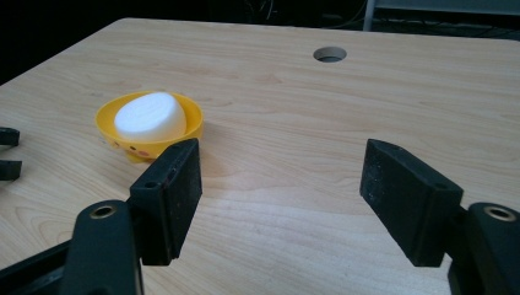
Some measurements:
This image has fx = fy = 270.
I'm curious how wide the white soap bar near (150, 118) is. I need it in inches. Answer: 2.5 inches
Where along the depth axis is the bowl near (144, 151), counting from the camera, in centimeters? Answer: 24.9 centimeters
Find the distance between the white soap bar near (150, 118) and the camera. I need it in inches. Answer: 9.8 inches
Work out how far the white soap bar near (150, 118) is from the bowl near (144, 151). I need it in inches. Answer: 1.2 inches
